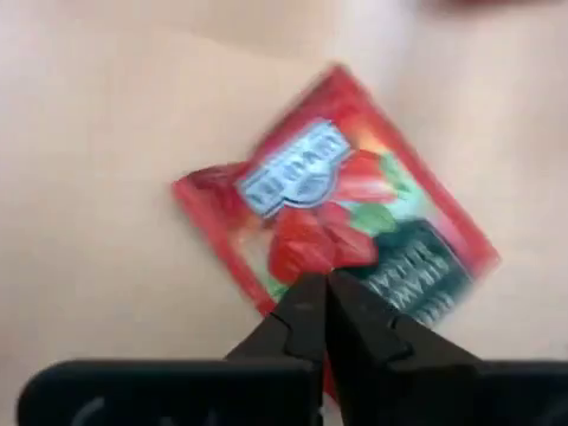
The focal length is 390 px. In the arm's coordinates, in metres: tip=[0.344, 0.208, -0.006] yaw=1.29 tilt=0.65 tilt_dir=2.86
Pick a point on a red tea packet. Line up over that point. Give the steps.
Red tea packet: pixel (337, 212)
Where the gripper would land: (324, 278)
Offset right in the picture ~ 0.004 m
Offset up in the picture ~ 0.018 m
Picture right, in the arm's axes = (cos(yaw), sin(yaw)) = (cos(1.29), sin(1.29)) = (0.277, 0.961)
Picture up, in the arm's axes = (-sin(yaw), cos(yaw)) = (-0.961, 0.277)
Move = offset right * picture right + offset up * picture up = 0.004 * (0.277, 0.961) + 0.018 * (-0.961, 0.277) = (-0.016, 0.009) m
New position = tip + move = (0.344, 0.208) + (-0.016, 0.009) = (0.328, 0.217) m
Length of the move = sqrt((-0.016)**2 + 0.009**2) = 0.018 m
Lined up before the move (within 0.02 m)? 0.018 < 0.02, so yes
